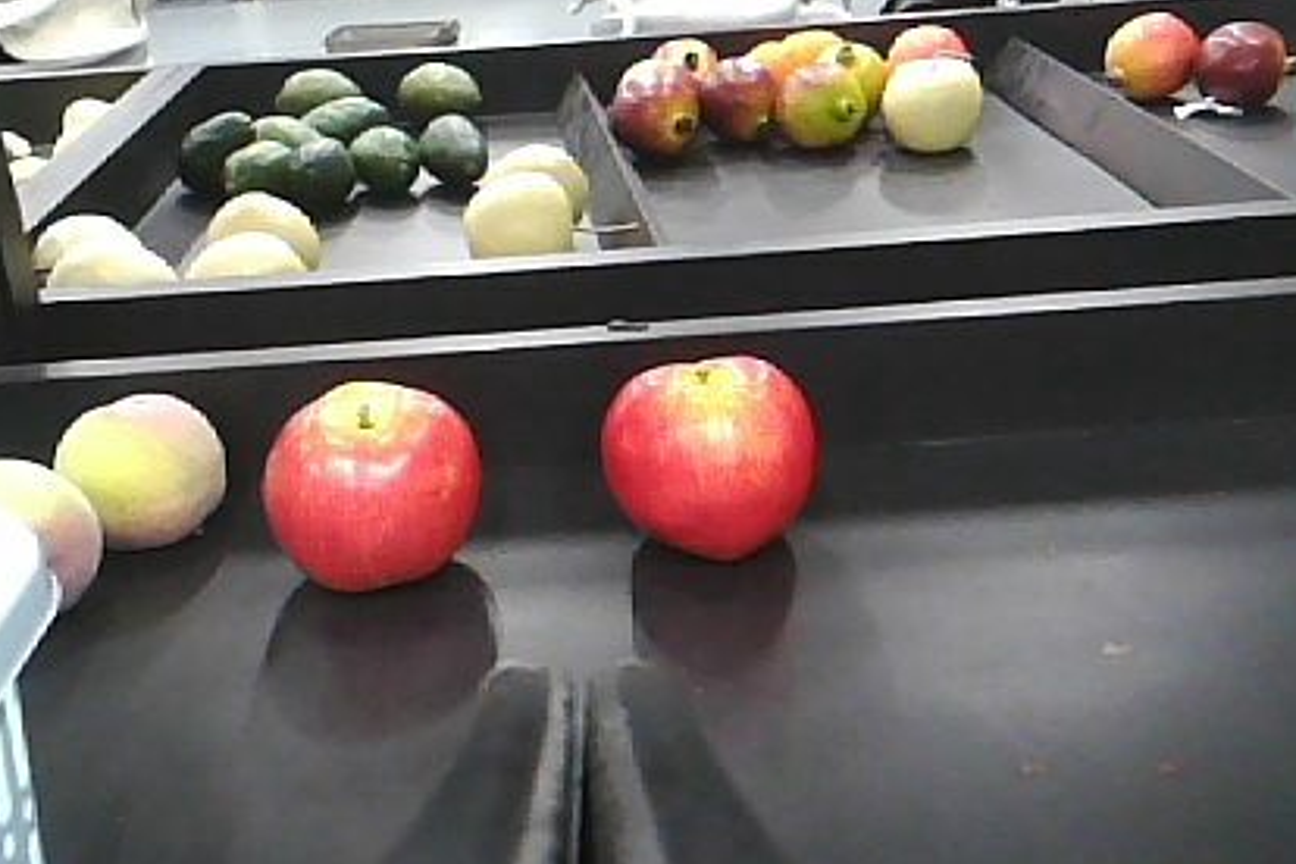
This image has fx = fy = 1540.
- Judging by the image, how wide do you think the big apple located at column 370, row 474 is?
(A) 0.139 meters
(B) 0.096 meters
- B
